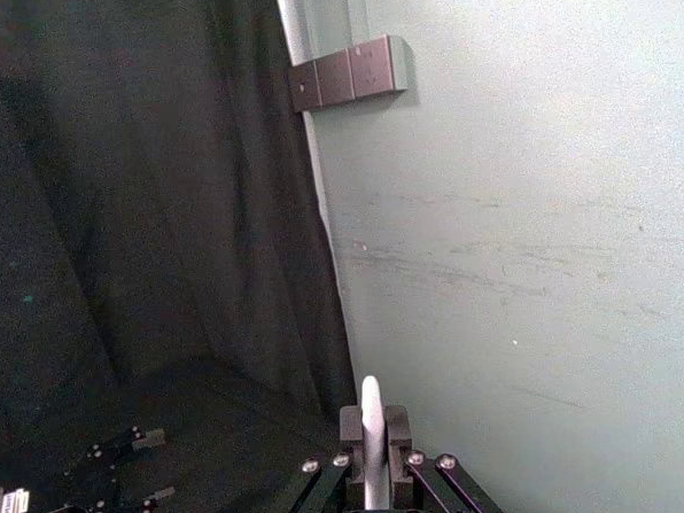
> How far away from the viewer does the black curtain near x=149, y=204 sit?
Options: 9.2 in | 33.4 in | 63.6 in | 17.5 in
33.4 in
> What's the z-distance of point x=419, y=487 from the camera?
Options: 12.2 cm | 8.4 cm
12.2 cm
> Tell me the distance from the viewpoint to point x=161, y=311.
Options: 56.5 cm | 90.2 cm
90.2 cm
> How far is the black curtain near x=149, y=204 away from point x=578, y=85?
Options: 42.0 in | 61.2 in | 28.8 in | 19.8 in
28.8 in
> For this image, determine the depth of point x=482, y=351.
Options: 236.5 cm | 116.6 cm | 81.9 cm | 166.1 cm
81.9 cm
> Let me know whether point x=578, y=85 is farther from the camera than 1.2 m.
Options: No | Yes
No
